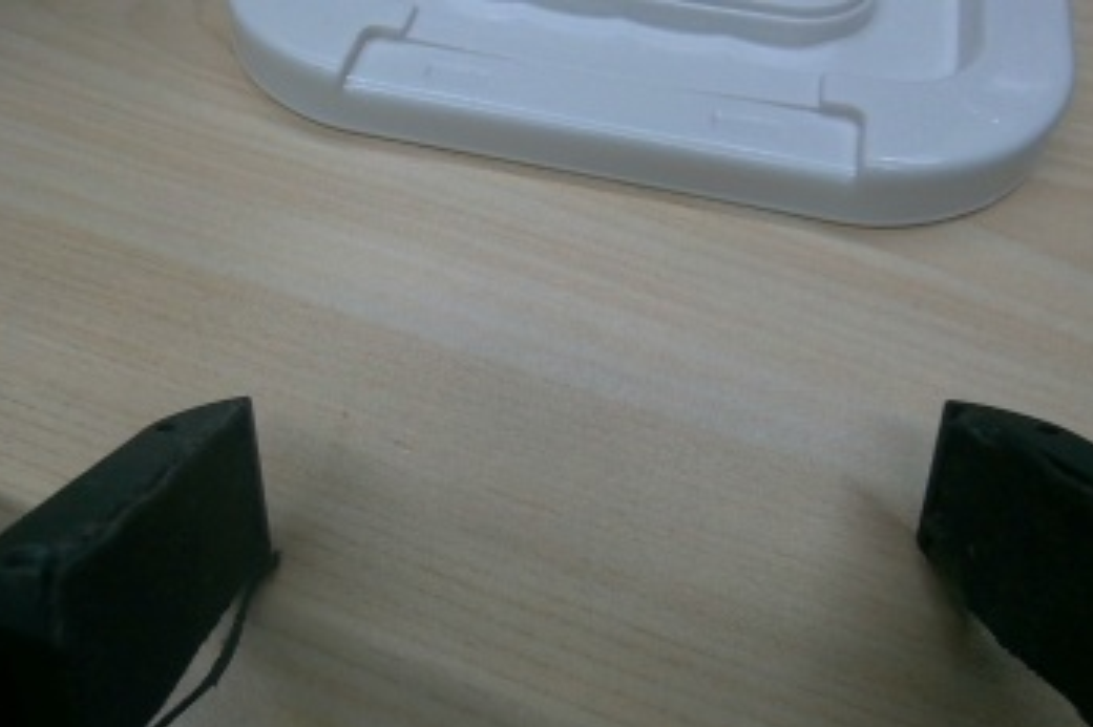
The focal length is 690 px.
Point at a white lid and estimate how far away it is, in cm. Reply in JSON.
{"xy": [855, 111], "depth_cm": 12.1}
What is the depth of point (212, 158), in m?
0.13
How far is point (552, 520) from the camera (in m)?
0.10
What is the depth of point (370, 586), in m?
0.10
